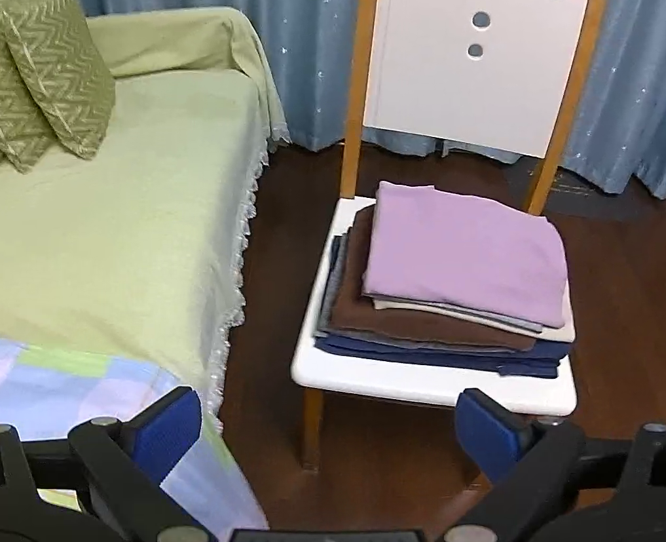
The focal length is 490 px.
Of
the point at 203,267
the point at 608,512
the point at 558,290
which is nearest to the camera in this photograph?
the point at 608,512

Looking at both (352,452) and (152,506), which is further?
(352,452)

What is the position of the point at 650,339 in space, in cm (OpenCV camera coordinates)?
(94.8, 19.7, 123.5)

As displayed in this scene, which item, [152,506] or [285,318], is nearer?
[152,506]

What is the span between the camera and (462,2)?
637 millimetres

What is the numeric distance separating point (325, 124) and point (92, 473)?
1.562m

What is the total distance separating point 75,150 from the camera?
3.032 feet

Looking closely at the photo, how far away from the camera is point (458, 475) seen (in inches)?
38.08

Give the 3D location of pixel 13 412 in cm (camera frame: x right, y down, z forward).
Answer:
(-39.3, 17.0, 49.2)

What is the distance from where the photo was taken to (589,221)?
154.7 centimetres

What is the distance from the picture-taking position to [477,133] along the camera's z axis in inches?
30.90

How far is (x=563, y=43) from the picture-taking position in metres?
0.653

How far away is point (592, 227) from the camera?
152.9cm

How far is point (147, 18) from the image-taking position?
1137 millimetres

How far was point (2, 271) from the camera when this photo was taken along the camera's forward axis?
71.4 cm

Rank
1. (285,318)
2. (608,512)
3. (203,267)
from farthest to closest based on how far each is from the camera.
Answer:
(285,318)
(203,267)
(608,512)

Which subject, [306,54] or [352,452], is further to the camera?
[306,54]

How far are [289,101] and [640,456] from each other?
1536 mm

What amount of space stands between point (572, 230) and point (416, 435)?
0.933 meters

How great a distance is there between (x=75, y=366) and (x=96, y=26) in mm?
1032

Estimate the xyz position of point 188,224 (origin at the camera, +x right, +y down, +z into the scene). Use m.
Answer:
(-0.249, -0.081, 0.822)

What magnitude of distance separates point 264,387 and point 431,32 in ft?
2.660

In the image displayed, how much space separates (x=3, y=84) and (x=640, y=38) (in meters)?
1.734
